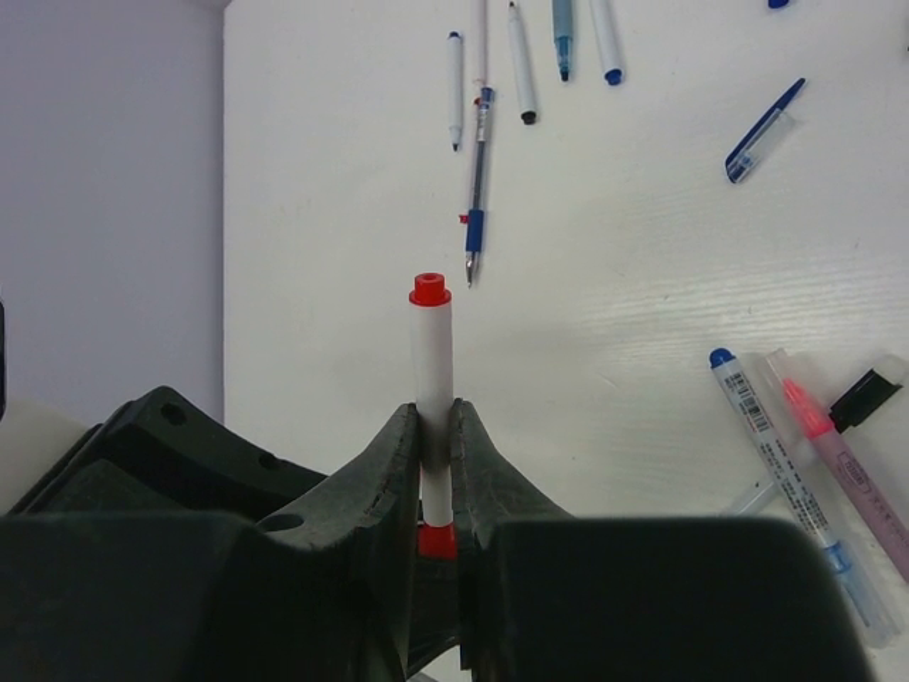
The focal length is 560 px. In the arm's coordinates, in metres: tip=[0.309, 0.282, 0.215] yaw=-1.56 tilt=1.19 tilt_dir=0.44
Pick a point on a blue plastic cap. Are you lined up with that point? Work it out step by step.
Blue plastic cap: pixel (720, 355)
Going straight down, the gripper lands at: (718, 414)
Gap right in the image ≈ 0.013 m
Gap up in the image ≈ 0.026 m
Image right, in the arm's axes = (cos(yaw), sin(yaw)) = (cos(-1.56), sin(-1.56)) = (0.011, -1.000)
Image up, in the arm's axes = (-sin(yaw), cos(yaw)) = (1.000, 0.011)
Move = gap right * image right + gap up * image up = 0.013 * (0.011, -1.000) + 0.026 * (1.000, 0.011) = (0.026, -0.013) m
New position = tip + move = (0.309, 0.282) + (0.026, -0.013) = (0.335, 0.269) m
Distance to move = sqrt(0.026^2 + (-0.013)^2) = 0.029 m
Lined up (within 0.02 m)? 0.029 >= 0.02, so no
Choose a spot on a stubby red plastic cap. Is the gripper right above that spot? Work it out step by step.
Stubby red plastic cap: pixel (431, 291)
Going straight down, the gripper lands at: (718, 414)
Gap right in the image ≈ 0.020 m (as if seen from straight overhead; perspective puts the point's pixel left of the landing spot)
Gap up in the image ≈ 0.027 m
Image right, in the arm's axes = (cos(yaw), sin(yaw)) = (cos(-1.56), sin(-1.56)) = (0.011, -1.000)
Image up, in the arm's axes = (-sin(yaw), cos(yaw)) = (1.000, 0.011)
Move = gap right * image right + gap up * image up = 0.020 * (0.011, -1.000) + 0.027 * (1.000, 0.011) = (0.027, -0.020) m
New position = tip + move = (0.309, 0.282) + (0.027, -0.020) = (0.336, 0.262) m
Distance to move = sqrt(0.027^2 + (-0.020)^2) = 0.034 m
Lined up (within 0.02 m)? 0.034 >= 0.02, so no
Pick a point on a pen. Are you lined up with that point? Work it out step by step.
Pen: pixel (516, 29)
Going straight down, the gripper lands at: (718, 414)
Gap right in the image ≈ -0.102 m
Gap up in the image ≈ 0.254 m
Image right, in the arm's axes = (cos(yaw), sin(yaw)) = (cos(-1.56), sin(-1.56)) = (0.011, -1.000)
Image up, in the arm's axes = (-sin(yaw), cos(yaw)) = (1.000, 0.011)
Move = gap right * image right + gap up * image up = -0.102 * (0.011, -1.000) + 0.254 * (1.000, 0.011) = (0.253, 0.105) m
New position = tip + move = (0.309, 0.282) + (0.253, 0.105) = (0.562, 0.387) m
Distance to move = sqrt(0.253^2 + 0.105^2) = 0.274 m
Lined up (within 0.02 m)? 0.274 >= 0.02, so no
